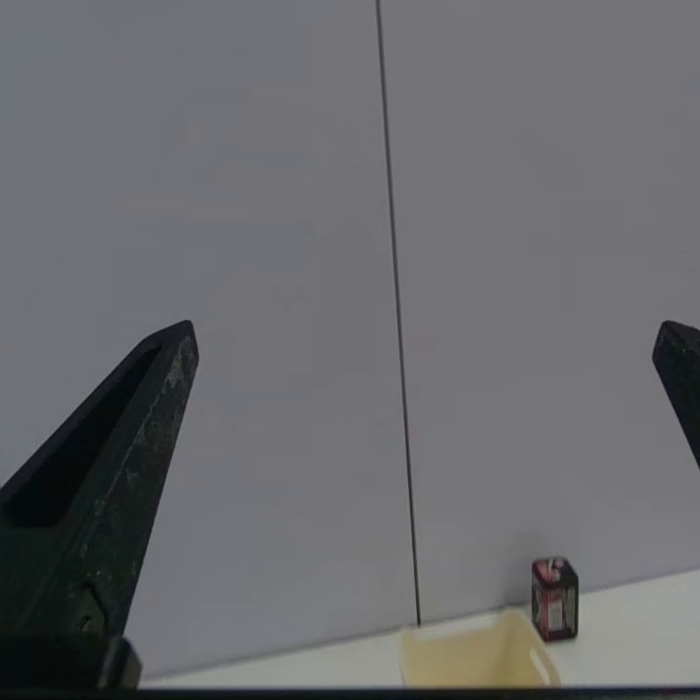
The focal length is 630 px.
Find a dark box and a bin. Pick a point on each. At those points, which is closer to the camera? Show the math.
Dark box: pixel (555, 598), depth ≈ 65.6 cm
Bin: pixel (476, 653), depth ≈ 55.9 cm
Compare the depths: 55.9 < 65.6
Closer: bin
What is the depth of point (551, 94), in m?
0.574
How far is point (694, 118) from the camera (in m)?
0.606
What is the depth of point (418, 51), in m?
0.543
